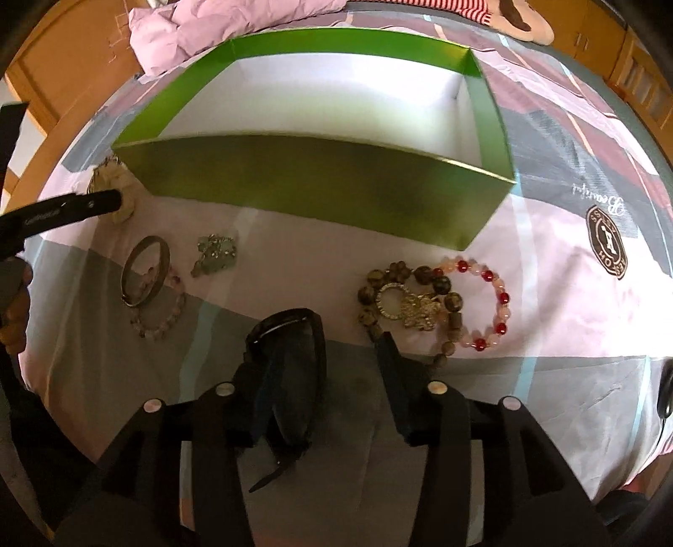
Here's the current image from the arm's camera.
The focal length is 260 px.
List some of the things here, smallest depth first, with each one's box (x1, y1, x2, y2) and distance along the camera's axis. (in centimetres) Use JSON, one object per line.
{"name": "red and pink bead bracelet", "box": [433, 259, 511, 352], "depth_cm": 13.4}
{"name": "brown bead bracelet", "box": [358, 261, 464, 368], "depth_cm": 14.3}
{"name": "black sunglasses", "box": [244, 308, 326, 493], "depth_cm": 14.4}
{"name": "silver bangle", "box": [120, 236, 170, 308], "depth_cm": 16.1}
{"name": "pink bead bracelet", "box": [130, 266, 185, 341], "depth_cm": 16.6}
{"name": "green box", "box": [113, 28, 514, 250], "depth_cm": 19.9}

